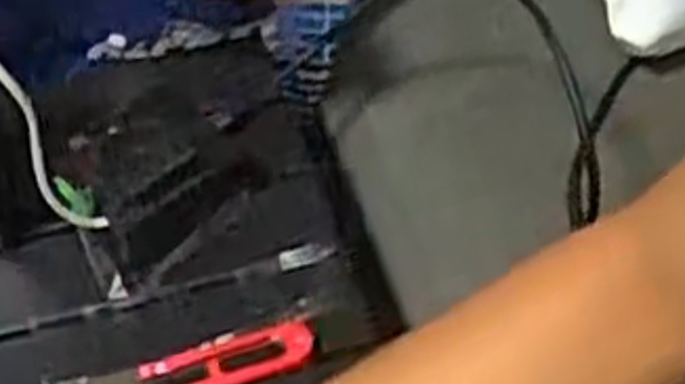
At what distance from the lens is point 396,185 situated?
0.76m

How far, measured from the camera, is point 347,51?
2.525ft

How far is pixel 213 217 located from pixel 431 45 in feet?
0.73

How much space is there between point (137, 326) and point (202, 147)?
0.303ft

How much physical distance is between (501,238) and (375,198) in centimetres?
7.7

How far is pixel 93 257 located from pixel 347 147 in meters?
0.21

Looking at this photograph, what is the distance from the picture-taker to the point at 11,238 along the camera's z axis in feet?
2.08

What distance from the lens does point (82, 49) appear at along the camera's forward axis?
0.71 m

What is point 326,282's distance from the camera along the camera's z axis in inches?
24.56

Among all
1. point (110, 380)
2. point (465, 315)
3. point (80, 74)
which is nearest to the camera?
point (465, 315)

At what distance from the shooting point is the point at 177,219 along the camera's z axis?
0.62m

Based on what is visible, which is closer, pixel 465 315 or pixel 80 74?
pixel 465 315

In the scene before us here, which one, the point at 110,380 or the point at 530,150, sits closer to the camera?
the point at 110,380

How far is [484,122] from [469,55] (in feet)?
0.14

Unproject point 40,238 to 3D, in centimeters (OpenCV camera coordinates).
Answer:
(-15.0, 2.3, 63.7)

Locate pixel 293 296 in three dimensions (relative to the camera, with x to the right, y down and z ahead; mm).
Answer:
(-24, 51, 629)

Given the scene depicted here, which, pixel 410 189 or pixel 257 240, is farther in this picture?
pixel 410 189

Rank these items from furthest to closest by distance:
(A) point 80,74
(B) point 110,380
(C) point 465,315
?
(A) point 80,74 > (B) point 110,380 > (C) point 465,315

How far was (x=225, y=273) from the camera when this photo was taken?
0.62m

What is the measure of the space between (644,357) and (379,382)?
0.301ft

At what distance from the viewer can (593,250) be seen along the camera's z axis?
0.45 m

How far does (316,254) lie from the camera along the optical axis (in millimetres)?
630

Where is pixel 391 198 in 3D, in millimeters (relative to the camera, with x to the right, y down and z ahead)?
(29, 4, 762)
